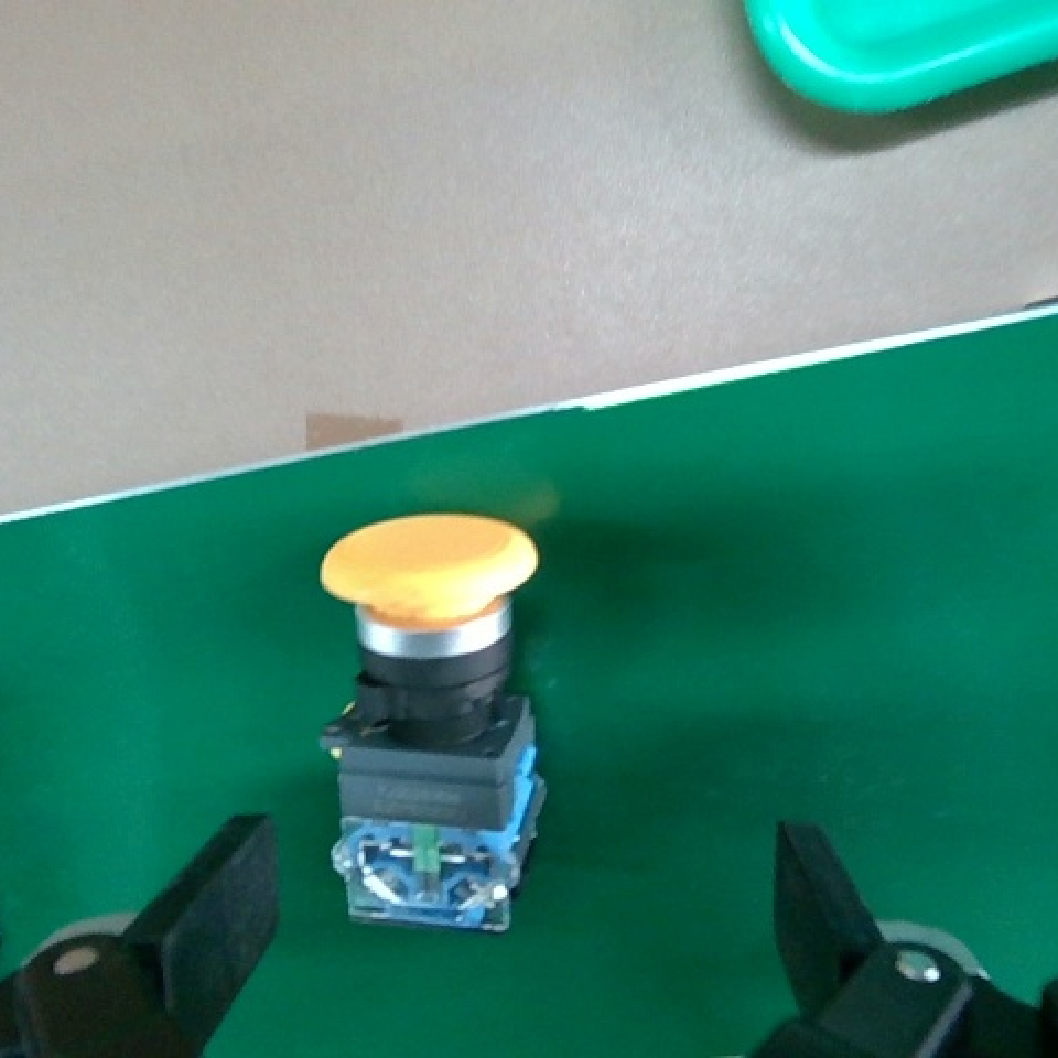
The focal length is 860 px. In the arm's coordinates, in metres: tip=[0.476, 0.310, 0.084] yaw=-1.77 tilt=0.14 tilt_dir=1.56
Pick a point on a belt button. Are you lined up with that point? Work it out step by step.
Belt button: at (428, 728)
Where the gripper would land: (539, 826)
Gap right in the image ≈ -0.018 m
Gap up in the image ≈ 0.025 m
Image right, in the arm's axes = (cos(yaw), sin(yaw)) = (cos(-1.77), sin(-1.77)) = (-0.198, -0.980)
Image up, in the arm's axes = (-sin(yaw), cos(yaw)) = (0.980, -0.198)
Move = gap right * image right + gap up * image up = -0.018 * (-0.198, -0.980) + 0.025 * (0.980, -0.198) = (0.028, 0.013) m
Target = tip + move = (0.476, 0.310) + (0.028, 0.013) = (0.504, 0.323) m
Length of the move = sqrt(0.028^2 + 0.013^2) = 0.031 m
Lined up (within 0.02 m)? 0.031 >= 0.02, so no
